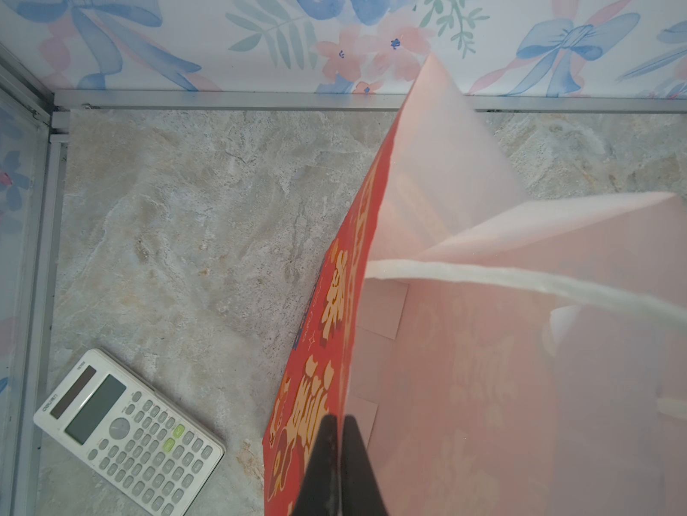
Can you tell me which is farther away, the surface at (138, 305) or the surface at (669, 59)?
Answer:
the surface at (669, 59)
How far away does the surface at (205, 95) sit from the point where this was shot, in metres?
Answer:
0.382 meters
i need the depth for the surface at (350, 181)
(in metres)
Answer:
0.379 meters
